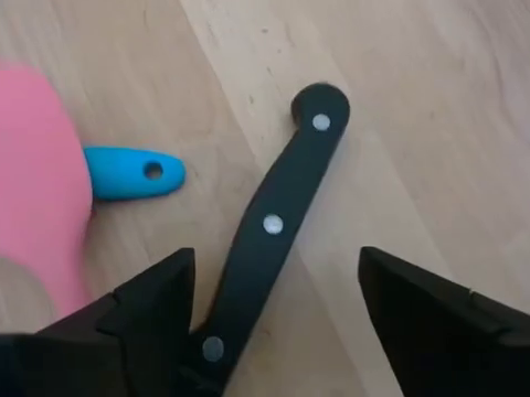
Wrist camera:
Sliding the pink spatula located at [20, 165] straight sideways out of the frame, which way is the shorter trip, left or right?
left
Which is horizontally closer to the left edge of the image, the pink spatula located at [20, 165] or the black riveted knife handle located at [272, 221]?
the pink spatula
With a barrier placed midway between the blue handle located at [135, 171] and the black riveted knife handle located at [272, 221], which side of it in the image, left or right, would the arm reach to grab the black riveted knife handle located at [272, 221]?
right
